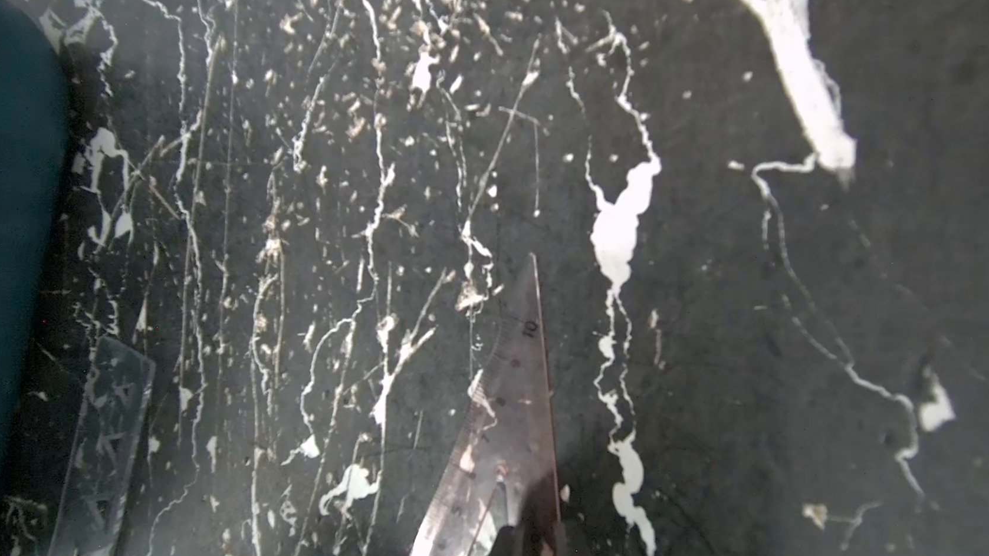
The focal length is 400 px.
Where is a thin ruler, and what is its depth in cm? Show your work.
Location: (497, 489)
Edges: (449, 460), (557, 500)
Size in pixels = sqrt((557 - 449)^2 + (500 - 460)^2) = 115 px
Actual size ≈ 2.7 cm
Distance from the camera = focal length * actual size / size in pixels = 400 * 2.7 / 115 = 9.4 cm
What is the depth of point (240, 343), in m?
0.113
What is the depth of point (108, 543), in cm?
12.9
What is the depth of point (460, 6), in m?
0.095
